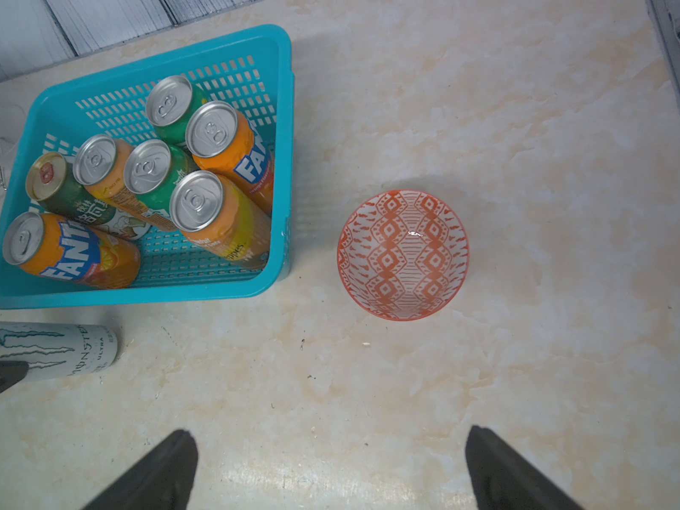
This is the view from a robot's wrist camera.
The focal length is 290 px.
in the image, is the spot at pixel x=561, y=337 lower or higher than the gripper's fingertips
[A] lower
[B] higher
B
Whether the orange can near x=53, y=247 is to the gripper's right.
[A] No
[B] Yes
A
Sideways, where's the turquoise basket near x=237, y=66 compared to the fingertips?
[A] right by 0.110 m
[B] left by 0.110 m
B
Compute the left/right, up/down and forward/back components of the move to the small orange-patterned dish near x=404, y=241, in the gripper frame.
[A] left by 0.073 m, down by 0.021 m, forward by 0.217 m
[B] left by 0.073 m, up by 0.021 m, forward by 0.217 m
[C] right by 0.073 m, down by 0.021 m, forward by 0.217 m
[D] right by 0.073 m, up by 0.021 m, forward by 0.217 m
C
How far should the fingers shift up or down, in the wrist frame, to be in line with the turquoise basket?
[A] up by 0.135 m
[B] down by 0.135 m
A
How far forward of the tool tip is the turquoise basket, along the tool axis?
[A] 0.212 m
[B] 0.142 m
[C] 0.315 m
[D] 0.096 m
C
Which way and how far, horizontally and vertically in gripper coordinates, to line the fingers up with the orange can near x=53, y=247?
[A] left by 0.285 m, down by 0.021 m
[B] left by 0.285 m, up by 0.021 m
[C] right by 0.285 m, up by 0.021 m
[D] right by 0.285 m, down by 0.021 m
A
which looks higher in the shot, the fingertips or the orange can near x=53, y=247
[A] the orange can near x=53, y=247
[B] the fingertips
A
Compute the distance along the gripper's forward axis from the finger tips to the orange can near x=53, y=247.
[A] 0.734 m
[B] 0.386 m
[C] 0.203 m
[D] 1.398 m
C
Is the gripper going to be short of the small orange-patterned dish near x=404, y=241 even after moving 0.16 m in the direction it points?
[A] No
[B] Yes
B
